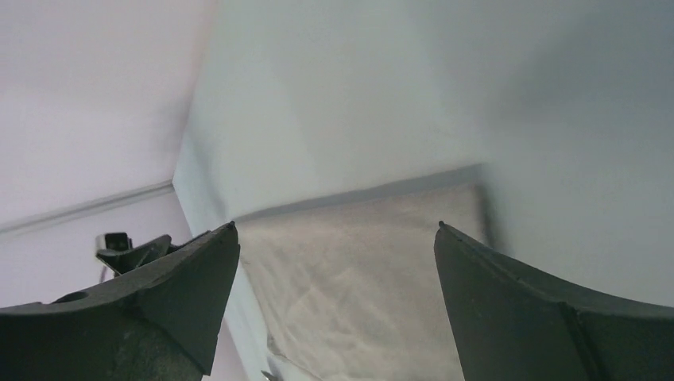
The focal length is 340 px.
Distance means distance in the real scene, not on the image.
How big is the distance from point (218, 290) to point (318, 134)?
6.69 inches

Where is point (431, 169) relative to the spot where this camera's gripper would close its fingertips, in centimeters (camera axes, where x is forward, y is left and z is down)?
(3.8, -5.2, -2.9)

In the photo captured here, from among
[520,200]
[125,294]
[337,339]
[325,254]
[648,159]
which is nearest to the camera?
[125,294]

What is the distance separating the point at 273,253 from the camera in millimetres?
451

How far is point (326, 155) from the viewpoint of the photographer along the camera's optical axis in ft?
0.888

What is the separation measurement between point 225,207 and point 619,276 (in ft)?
1.767

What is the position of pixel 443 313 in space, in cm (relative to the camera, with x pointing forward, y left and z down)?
(21.6, -6.6, 7.8)

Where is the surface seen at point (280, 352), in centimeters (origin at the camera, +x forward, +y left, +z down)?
(59.7, 10.5, 28.4)

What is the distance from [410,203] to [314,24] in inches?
5.39

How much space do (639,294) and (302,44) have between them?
9.28 inches

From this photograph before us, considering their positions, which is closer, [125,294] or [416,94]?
[125,294]

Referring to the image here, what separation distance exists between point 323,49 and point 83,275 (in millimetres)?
997

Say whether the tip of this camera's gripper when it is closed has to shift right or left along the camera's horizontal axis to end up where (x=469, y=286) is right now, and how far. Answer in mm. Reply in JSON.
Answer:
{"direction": "right", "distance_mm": 43}

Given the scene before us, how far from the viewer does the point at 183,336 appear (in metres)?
0.096

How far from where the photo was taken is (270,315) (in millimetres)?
562

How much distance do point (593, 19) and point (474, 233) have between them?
4.12 inches

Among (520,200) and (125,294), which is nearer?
(125,294)

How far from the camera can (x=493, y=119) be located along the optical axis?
5.92 inches

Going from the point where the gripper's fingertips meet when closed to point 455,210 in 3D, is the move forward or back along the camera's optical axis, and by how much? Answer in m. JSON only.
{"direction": "forward", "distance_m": 0.034}

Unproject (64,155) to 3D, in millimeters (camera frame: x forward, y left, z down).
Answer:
(566, 459, -59)

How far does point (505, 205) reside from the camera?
159 mm

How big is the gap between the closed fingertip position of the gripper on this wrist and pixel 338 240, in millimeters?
149

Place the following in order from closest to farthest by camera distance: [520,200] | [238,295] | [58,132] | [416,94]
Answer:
[520,200]
[416,94]
[58,132]
[238,295]

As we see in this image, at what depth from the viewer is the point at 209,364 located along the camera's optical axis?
0.380ft

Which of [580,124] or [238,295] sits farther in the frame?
[238,295]

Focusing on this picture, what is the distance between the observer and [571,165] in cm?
13.1

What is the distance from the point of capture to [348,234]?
0.923 feet
